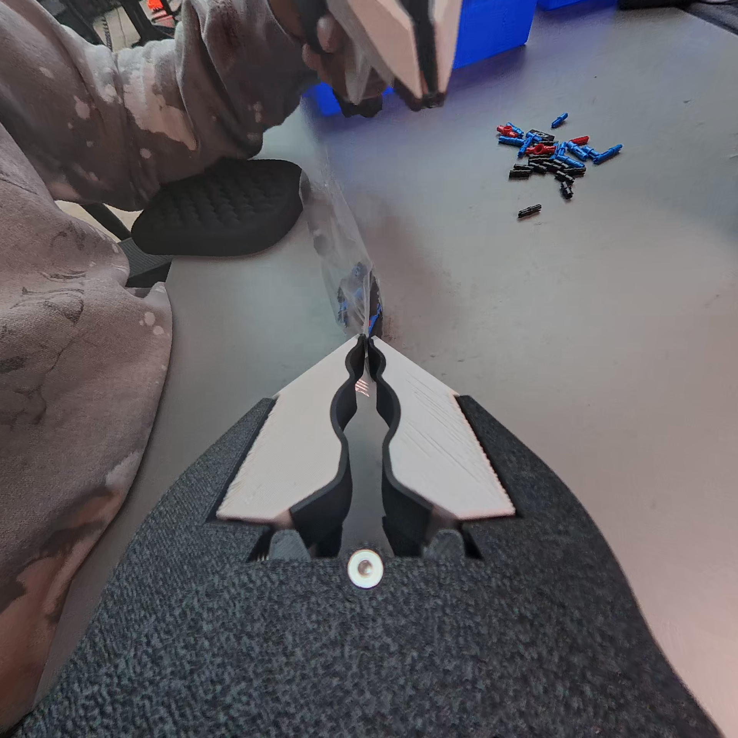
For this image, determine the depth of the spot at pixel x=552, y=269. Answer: 0.213m
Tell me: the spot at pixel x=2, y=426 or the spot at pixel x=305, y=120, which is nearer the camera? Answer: The spot at pixel x=2, y=426
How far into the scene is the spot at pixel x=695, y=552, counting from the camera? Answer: 0.128m
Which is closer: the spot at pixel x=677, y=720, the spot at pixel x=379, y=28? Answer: The spot at pixel x=677, y=720
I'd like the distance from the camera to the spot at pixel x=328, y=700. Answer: 0.039m
